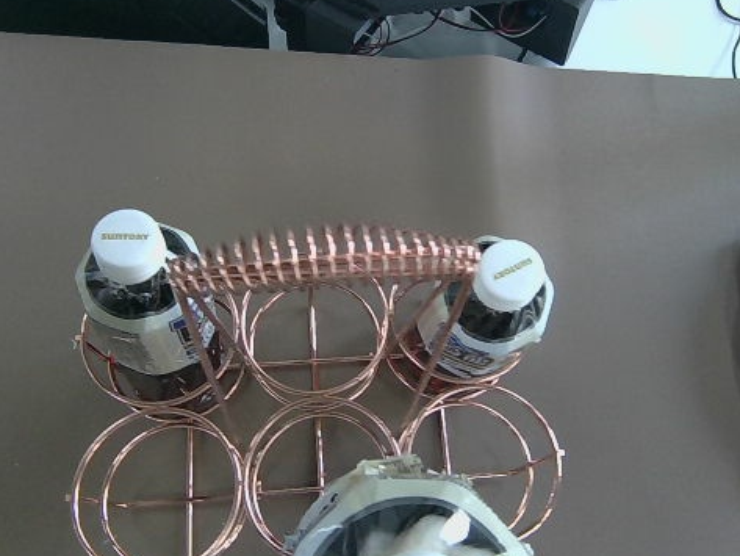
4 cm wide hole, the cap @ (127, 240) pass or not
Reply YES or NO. YES.
